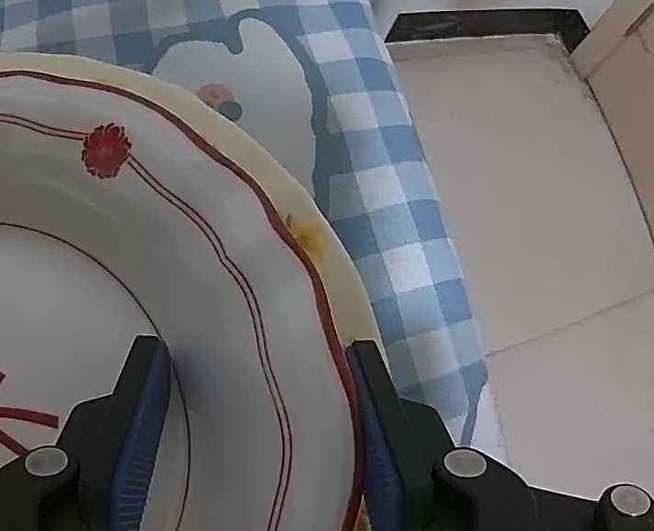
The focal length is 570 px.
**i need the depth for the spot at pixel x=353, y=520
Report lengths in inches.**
3.7 in

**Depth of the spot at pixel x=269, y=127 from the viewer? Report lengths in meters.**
0.188 m

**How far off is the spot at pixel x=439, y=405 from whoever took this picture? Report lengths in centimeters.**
17.6 cm

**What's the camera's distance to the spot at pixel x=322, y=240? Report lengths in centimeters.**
11.2 cm

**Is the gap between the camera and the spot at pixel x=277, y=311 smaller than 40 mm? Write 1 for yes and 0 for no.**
0

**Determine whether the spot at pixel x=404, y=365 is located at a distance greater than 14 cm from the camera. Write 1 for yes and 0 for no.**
1

